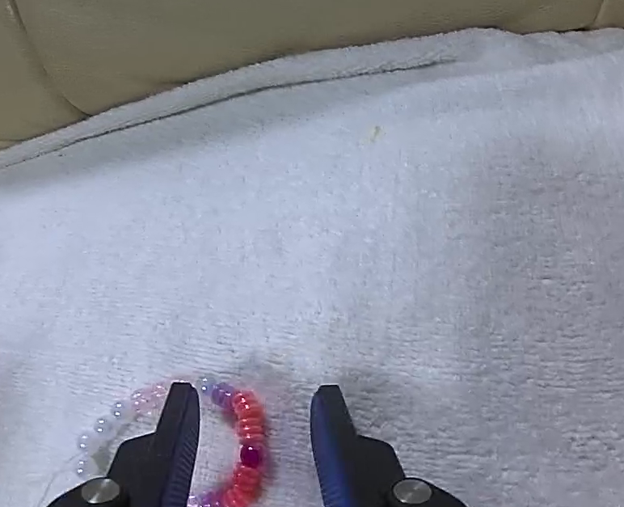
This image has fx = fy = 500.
Could you figure out which of the spot at (459,454) and the spot at (65,97) is farther away?
Answer: the spot at (65,97)
Of the spot at (262,115) and the spot at (271,471), which lies nearer to the camera?
Answer: the spot at (271,471)
Is the spot at (6,18) set back farther from the camera than the spot at (196,483)? (yes/no)
Answer: yes
Depth of the spot at (204,90) from the viewer (metres)?
Answer: approx. 0.214 m
